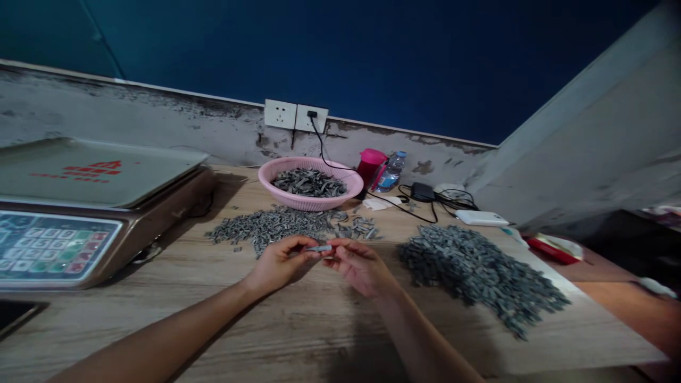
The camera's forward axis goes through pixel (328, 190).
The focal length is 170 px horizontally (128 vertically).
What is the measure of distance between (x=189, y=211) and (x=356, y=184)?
1.366 ft

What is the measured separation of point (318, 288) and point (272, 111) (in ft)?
1.858

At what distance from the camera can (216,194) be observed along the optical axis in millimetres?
445

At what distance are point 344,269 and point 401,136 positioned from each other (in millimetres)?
537

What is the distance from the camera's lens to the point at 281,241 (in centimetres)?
25.7

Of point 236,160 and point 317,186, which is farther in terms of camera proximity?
point 236,160

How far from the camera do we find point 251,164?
0.621 m

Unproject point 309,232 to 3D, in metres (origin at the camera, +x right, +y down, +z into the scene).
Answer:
(-0.043, 0.128, 0.387)

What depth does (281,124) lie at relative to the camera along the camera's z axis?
501 mm

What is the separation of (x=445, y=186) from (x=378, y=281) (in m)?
0.708

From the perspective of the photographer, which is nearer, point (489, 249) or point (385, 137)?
point (489, 249)

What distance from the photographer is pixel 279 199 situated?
0.437m

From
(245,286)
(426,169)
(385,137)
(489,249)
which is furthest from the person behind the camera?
(426,169)

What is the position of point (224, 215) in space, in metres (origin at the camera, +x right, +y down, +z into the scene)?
(-0.246, 0.080, 0.397)

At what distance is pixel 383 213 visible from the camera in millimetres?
506

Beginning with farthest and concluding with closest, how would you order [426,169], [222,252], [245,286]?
[426,169] > [222,252] > [245,286]

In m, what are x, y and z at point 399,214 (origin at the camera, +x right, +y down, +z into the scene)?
(0.223, 0.099, 0.518)

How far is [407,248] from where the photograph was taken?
0.389m

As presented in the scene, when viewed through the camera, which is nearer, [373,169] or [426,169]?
[373,169]

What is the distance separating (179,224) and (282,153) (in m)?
0.389

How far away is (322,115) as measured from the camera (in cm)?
48.6

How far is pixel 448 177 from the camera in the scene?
71.5cm

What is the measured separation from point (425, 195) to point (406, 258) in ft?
1.149
